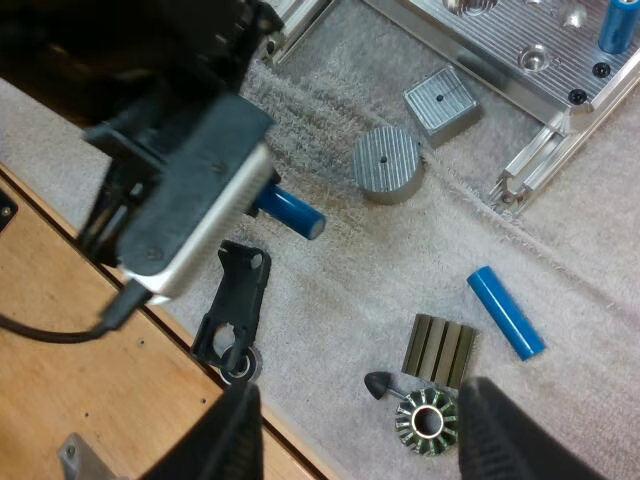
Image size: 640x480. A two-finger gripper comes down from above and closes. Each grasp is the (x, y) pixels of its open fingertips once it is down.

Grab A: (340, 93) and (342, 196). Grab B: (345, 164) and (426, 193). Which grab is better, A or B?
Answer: B

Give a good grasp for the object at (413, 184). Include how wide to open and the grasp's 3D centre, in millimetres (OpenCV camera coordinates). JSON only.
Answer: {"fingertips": [[348, 171], [432, 167]], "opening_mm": 62, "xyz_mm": [46, -60, 450]}

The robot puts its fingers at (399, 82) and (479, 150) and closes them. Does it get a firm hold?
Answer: Yes

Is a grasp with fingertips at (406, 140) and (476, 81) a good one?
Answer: No

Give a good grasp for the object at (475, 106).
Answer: [[416, 79], [469, 147]]

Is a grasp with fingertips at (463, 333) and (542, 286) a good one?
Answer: Yes

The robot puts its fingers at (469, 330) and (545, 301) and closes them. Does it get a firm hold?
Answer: Yes

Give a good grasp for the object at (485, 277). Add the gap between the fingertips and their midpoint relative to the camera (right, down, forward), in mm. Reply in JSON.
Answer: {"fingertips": [[479, 329], [530, 297]], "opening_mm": 40, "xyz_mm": [119, 43, 409]}

